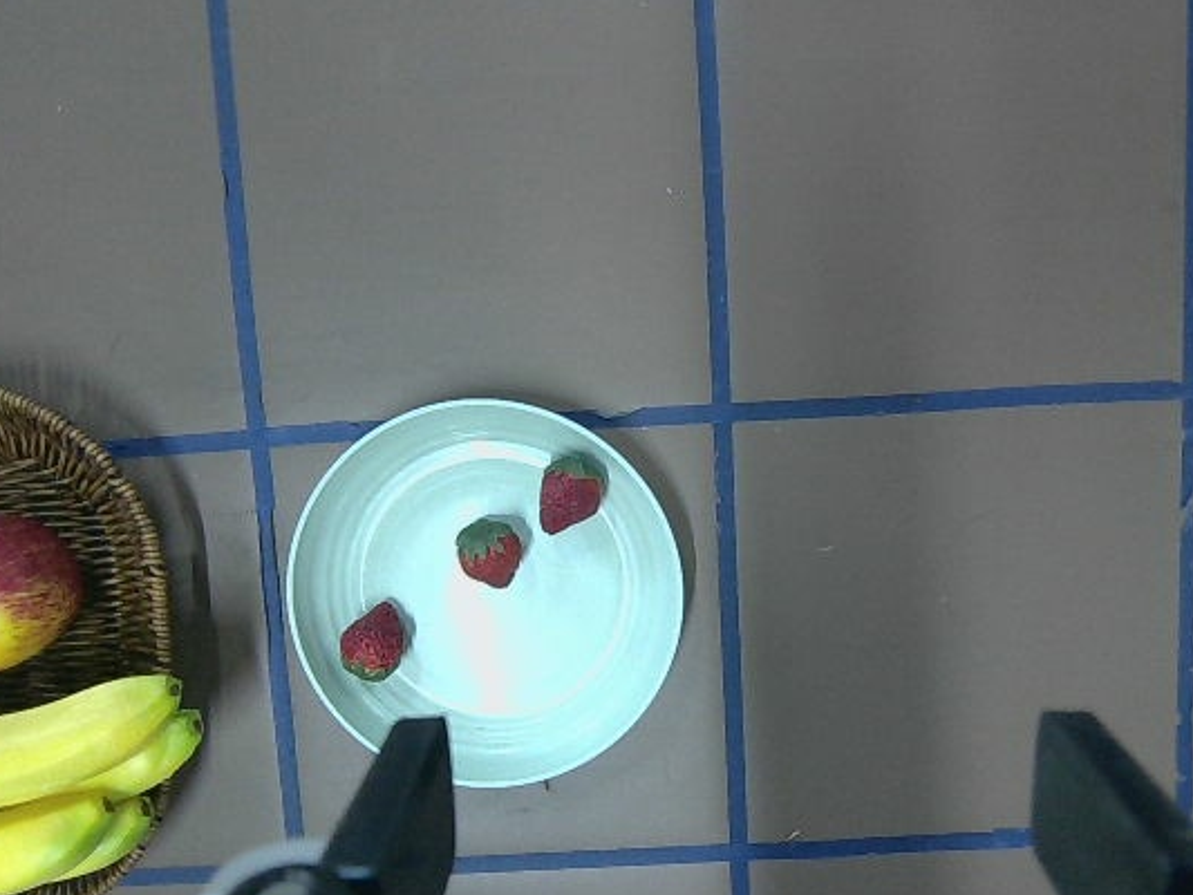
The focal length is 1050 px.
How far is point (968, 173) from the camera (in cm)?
51.6
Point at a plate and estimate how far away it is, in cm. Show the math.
Position in the image: (571, 685)
Endpoints: (301, 517), (672, 663)
Span in the image = sqrt((672 - 301)**2 + (663 - 517)**2) = 399 px
Actual span ~ 19.8 cm
Distance = focal length * actual span / span in the image = 1050 * 19.8 / 399 = 52.1 cm
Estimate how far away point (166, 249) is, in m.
0.523
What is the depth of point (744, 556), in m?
0.542
